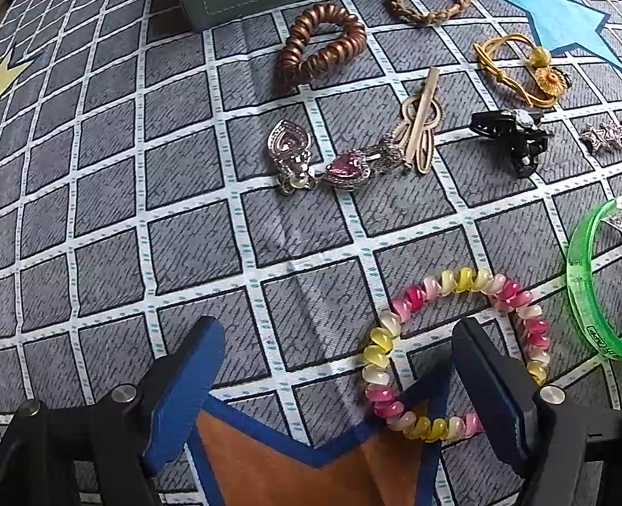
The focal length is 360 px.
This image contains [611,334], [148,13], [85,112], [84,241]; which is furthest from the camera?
[148,13]

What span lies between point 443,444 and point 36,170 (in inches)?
9.52

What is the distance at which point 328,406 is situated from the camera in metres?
0.118

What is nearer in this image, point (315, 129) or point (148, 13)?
point (315, 129)

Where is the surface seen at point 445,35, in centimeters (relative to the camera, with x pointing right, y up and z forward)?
(7.4, 12.1, 16.4)

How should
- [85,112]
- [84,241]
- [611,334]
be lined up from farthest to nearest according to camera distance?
[85,112], [84,241], [611,334]

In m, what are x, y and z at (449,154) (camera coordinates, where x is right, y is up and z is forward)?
(0.060, 0.042, 0.143)

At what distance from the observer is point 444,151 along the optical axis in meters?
0.144

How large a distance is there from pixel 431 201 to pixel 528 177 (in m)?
0.050

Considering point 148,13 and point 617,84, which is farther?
point 148,13

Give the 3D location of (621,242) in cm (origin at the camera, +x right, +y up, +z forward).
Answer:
(14.7, 0.2, 12.4)

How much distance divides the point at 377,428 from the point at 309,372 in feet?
0.103

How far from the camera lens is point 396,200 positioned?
13.8 centimetres

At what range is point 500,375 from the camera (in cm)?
7.8

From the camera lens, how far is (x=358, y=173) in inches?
5.32

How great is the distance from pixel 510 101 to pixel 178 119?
16.7cm

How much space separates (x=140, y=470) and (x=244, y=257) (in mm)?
91

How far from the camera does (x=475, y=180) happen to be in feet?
0.454

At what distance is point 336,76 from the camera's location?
15.9 centimetres

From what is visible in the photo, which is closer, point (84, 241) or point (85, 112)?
point (84, 241)

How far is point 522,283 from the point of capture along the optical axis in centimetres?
12.4

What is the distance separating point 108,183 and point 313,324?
0.386ft

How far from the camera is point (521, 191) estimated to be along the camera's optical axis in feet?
0.438
